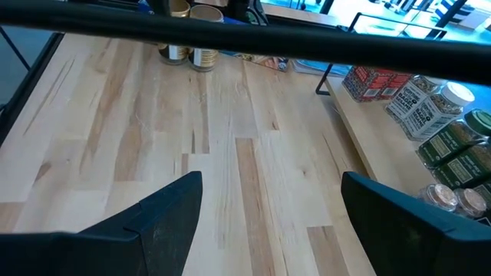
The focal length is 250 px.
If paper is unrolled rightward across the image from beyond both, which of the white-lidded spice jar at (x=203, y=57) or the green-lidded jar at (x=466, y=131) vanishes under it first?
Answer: the white-lidded spice jar
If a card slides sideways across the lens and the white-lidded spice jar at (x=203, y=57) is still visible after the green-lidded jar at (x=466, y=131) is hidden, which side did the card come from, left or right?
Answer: right
